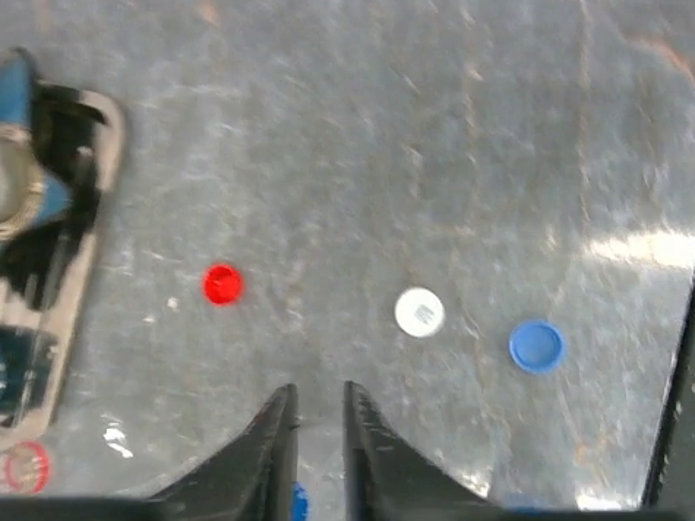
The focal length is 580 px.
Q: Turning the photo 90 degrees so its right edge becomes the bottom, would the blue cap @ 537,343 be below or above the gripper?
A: Below.
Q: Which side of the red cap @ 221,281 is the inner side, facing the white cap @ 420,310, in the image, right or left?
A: Right.
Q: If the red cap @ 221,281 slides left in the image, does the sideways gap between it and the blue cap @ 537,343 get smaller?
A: No.
